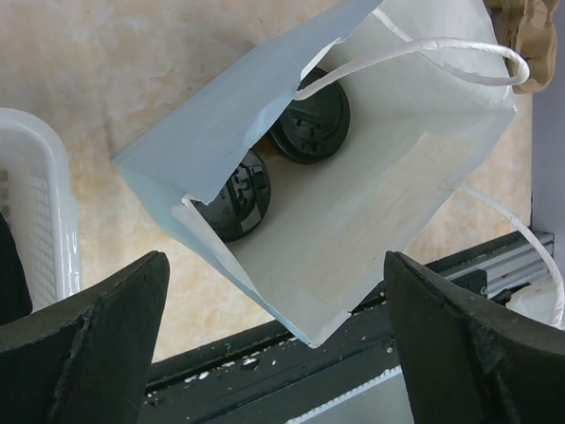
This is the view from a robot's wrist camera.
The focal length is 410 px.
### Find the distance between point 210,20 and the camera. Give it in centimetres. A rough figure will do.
43

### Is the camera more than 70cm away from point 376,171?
No

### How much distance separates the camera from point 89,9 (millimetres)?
375

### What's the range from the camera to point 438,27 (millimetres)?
257

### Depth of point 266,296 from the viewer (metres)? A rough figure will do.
0.27

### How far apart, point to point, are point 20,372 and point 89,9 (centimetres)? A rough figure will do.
40

